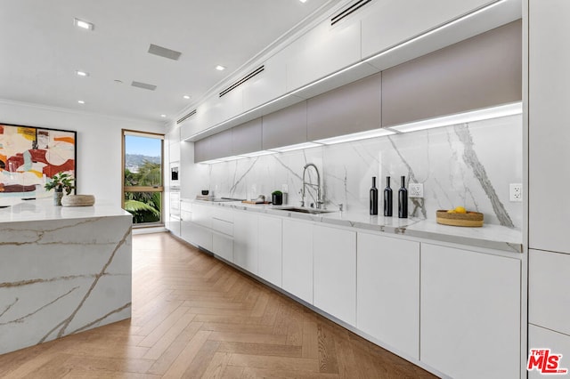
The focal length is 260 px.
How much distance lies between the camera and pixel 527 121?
111 centimetres

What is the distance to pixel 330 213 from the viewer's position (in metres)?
2.37

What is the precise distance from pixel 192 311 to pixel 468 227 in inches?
86.5

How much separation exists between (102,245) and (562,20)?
2954 millimetres

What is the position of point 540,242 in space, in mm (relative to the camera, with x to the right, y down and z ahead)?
(1065, 221, 1080)

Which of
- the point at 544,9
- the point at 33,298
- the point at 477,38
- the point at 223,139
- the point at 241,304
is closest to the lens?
the point at 544,9

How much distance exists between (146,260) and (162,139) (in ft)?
11.5

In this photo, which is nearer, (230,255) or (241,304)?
(241,304)

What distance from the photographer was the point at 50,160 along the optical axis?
489 centimetres

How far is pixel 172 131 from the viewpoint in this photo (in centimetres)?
586

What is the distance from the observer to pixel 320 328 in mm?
1997

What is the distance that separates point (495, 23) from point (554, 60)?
20.7 inches

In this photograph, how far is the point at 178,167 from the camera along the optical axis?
5.36 metres

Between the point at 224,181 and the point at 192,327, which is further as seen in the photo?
the point at 224,181

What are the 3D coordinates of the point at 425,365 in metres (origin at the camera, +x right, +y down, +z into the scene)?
(0.83, 1.05, 1.54)

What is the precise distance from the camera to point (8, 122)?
4.60 m

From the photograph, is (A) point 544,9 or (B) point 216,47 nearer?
(A) point 544,9

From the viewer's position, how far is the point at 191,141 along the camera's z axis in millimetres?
5281

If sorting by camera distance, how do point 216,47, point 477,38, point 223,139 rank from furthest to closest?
point 223,139
point 216,47
point 477,38

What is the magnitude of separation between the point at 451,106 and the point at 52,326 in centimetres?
306

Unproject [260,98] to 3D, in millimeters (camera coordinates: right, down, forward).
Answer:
(-275, -1026, 2906)

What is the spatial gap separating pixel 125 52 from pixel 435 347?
3907 millimetres

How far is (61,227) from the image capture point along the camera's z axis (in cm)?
187
